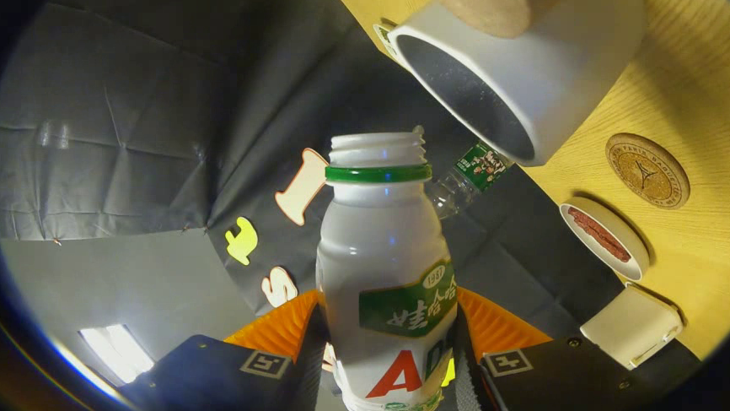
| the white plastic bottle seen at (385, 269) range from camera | 87 millimetres |
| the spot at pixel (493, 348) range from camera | 76 millimetres |
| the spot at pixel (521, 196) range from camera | 642 millimetres |
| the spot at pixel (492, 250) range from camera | 689 millimetres |
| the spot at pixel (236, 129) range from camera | 931 millimetres |
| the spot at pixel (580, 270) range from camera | 569 millimetres |
